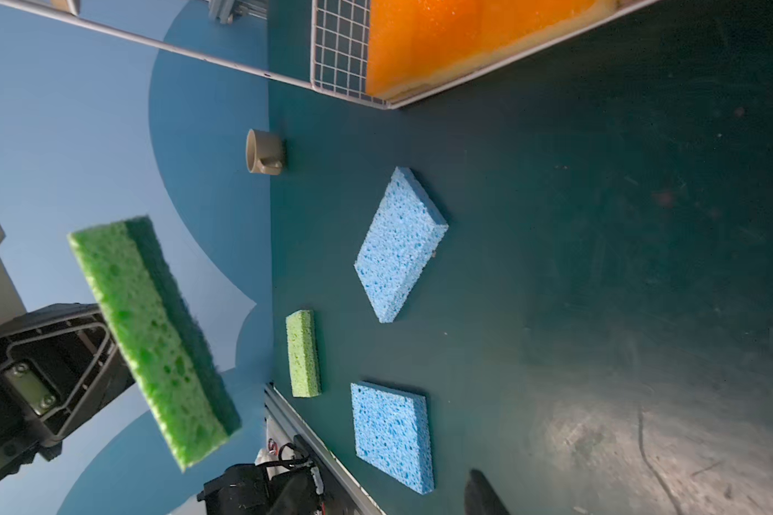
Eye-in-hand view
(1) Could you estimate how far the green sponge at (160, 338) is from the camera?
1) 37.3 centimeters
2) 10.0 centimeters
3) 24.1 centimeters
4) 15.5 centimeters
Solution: 2)
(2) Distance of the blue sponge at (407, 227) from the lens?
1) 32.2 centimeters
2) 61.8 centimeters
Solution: 1)
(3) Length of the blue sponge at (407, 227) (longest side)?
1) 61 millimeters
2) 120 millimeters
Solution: 2)
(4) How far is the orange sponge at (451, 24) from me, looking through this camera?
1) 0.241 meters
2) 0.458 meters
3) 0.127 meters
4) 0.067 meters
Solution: 1)
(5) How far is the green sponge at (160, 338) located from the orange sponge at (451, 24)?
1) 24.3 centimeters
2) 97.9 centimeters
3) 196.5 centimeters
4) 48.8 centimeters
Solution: 1)
